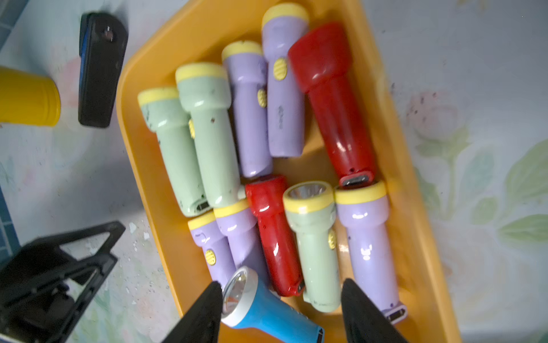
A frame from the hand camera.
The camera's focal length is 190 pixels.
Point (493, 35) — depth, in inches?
I'd say 6.0 in.

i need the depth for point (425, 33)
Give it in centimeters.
It's about 16.8 cm away.

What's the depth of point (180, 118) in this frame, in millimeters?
Roughly 187 mm from the viewpoint.

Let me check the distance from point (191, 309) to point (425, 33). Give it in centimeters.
They're about 25.2 cm apart.

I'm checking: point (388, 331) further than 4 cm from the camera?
yes

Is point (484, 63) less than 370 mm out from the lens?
yes

